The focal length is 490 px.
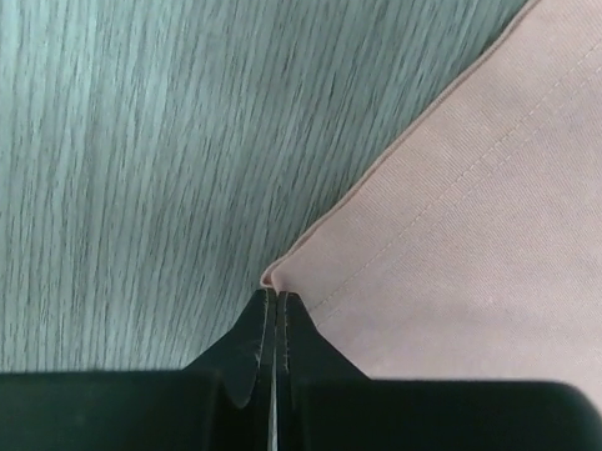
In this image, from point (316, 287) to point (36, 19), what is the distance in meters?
0.10

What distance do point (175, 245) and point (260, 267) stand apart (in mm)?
26

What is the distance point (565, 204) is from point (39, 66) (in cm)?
15.2

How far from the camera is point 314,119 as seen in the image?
13.3cm

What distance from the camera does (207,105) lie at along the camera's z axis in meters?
0.13

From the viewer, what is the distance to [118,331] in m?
0.15

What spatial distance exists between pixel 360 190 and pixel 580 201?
6.8 centimetres

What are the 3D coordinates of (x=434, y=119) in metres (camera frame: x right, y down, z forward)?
(0.036, -0.029, 0.135)

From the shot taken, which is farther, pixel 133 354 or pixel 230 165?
pixel 133 354

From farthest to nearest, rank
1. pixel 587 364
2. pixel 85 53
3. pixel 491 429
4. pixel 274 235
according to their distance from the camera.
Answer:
pixel 587 364 > pixel 274 235 > pixel 85 53 > pixel 491 429

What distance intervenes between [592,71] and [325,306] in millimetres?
100

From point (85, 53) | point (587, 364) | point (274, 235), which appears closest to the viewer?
point (85, 53)

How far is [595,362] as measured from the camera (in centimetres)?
17.8

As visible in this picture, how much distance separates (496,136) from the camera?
0.14 m

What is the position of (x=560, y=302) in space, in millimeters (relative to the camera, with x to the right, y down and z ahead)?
(87, 26, 165)

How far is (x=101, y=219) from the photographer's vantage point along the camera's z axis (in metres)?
0.14

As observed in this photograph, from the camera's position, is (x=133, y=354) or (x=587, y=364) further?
(x=587, y=364)

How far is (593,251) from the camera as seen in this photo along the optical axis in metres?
0.16

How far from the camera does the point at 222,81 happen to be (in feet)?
0.42

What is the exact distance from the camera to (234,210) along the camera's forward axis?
0.14 meters

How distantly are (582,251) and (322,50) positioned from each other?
0.342ft

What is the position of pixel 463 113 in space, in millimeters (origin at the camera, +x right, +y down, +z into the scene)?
(44, -30, 135)

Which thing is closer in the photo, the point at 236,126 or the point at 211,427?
the point at 211,427
